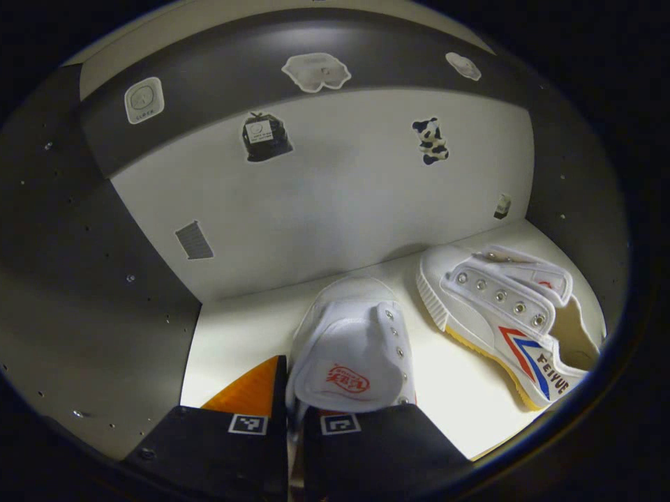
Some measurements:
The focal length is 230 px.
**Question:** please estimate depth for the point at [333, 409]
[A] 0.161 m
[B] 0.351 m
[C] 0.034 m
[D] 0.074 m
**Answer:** [D]

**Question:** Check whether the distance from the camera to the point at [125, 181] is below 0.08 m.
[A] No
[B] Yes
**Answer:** [A]

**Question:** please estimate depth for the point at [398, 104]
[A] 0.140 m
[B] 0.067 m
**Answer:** [A]

